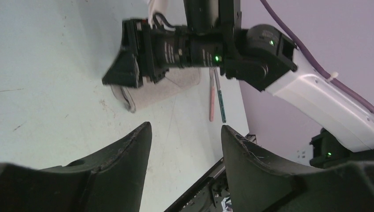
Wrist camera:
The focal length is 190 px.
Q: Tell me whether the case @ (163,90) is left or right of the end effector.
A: Left, judging by the image.
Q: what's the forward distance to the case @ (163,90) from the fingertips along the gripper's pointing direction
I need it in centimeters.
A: 22.5 centimeters forward.
